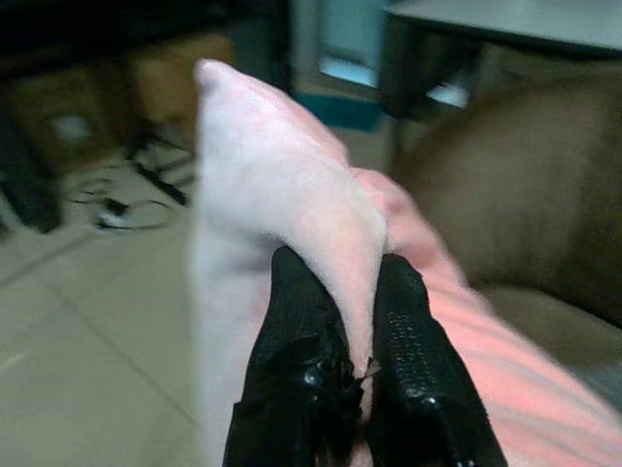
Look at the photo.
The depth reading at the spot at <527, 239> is 63.7 cm.
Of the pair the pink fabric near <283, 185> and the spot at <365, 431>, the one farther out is the pink fabric near <283, 185>.
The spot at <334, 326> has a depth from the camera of 6.2 cm.
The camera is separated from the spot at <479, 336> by 13.4 cm.
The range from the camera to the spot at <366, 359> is 6.3 cm.
